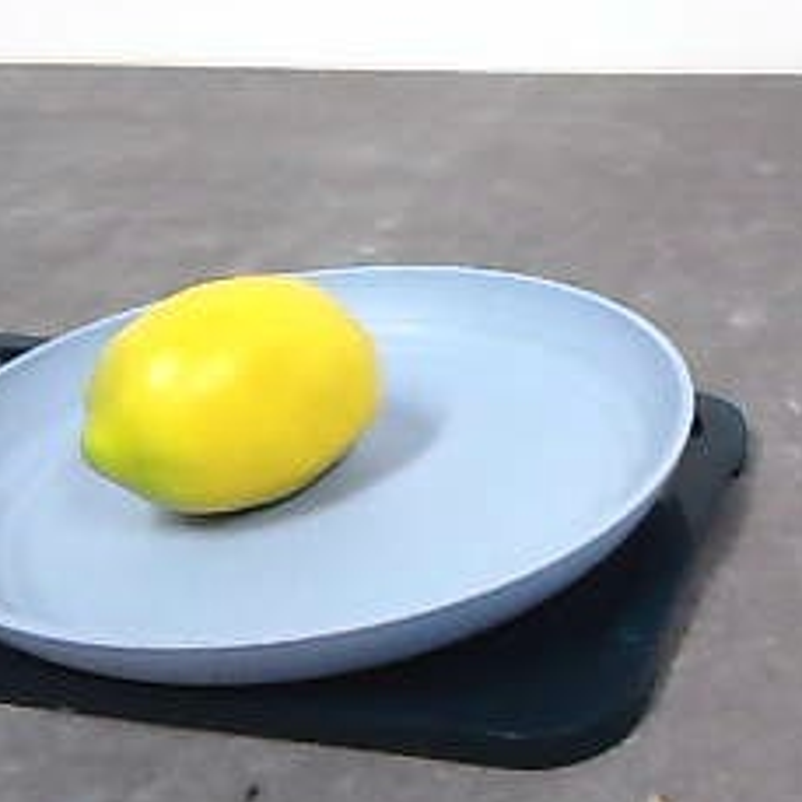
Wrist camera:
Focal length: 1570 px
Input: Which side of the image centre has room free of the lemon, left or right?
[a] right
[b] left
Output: a
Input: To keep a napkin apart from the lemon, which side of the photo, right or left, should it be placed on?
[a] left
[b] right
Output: b
